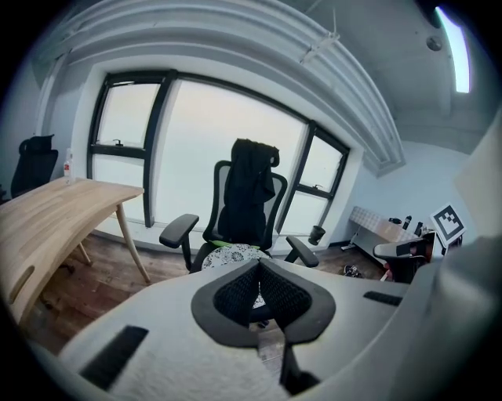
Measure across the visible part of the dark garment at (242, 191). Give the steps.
True size ≈ 30.8 cm
Endpoints: (225, 188), (271, 197)
Size in the image = sqrt((271 - 225)^2 + (197 - 188)^2) = 47 px
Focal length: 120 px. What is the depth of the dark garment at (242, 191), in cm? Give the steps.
Distance from the camera = focal length * true size / size in the image = 120 * 30.8 / 47 = 78.6 cm
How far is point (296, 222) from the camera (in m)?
1.749
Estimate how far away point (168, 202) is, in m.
1.174
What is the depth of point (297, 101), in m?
0.971
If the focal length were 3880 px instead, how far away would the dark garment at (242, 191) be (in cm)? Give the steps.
Distance from the camera = focal length * true size / size in the image = 3880 * 30.8 / 47 = 2542.6 cm
